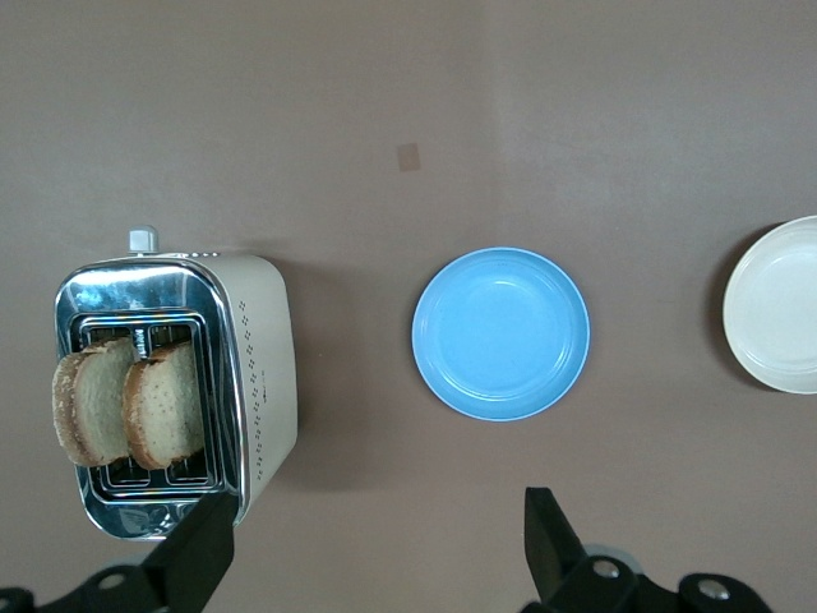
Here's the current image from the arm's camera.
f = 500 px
Question: Width across the blue plate, please.
Answer: 201mm

Question: How far is the blue plate from where the picture was taken?
Answer: 573mm

